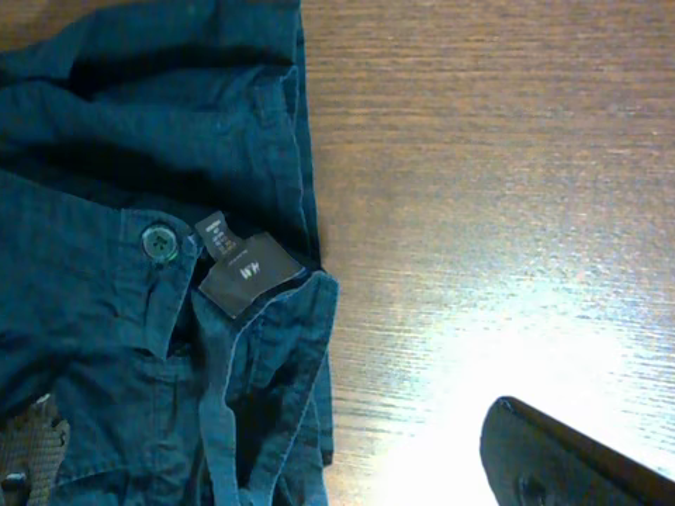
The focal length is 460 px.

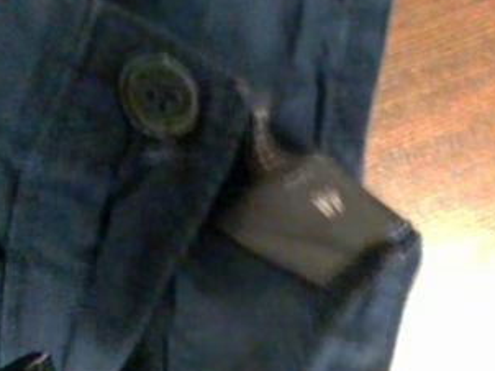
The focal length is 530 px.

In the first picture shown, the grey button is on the left.
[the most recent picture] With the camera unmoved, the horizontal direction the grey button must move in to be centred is right.
